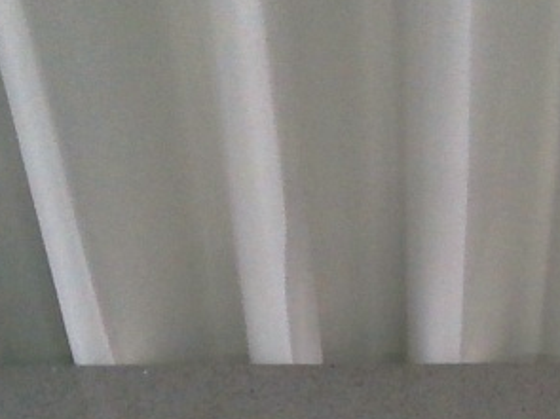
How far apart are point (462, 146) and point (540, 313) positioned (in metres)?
0.208

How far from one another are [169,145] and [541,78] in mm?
301

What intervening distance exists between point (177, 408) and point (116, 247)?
0.139 meters

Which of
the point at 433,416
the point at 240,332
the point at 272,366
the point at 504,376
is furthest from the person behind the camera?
the point at 240,332

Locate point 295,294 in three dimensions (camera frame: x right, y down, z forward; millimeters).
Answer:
(13, 70, 623)

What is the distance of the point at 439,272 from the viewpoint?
0.610m

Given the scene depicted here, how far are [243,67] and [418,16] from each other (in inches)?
5.12

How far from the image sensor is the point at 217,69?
579mm

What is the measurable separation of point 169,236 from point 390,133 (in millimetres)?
208

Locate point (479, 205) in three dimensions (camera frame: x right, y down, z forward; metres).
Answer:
(0.155, -0.004, 0.578)

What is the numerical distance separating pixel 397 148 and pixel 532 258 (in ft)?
0.513

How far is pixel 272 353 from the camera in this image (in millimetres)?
659

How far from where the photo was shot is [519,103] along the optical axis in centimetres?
56.9

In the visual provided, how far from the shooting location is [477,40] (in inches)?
20.46

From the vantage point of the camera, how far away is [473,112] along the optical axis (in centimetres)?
54.1

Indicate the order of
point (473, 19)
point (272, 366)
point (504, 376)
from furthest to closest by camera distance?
point (272, 366)
point (504, 376)
point (473, 19)

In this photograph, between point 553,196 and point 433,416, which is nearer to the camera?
point 433,416

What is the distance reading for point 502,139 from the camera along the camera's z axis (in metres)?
0.570

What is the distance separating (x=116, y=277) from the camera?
0.646m

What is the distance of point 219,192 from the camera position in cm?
64.9

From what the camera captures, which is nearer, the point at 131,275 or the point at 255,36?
the point at 255,36

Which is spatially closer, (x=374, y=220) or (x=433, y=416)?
(x=433, y=416)

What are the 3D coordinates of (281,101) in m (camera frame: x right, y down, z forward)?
(0.003, -0.076, 0.559)
